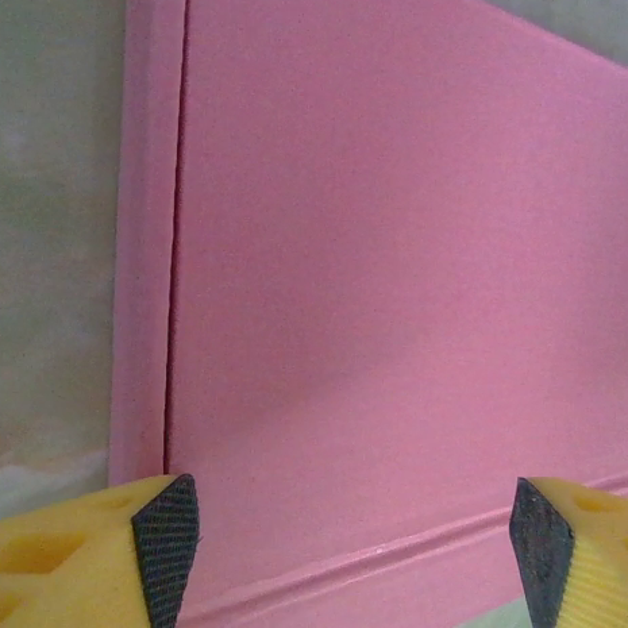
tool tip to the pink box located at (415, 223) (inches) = 2.9
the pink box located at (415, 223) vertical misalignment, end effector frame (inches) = up: 0.8
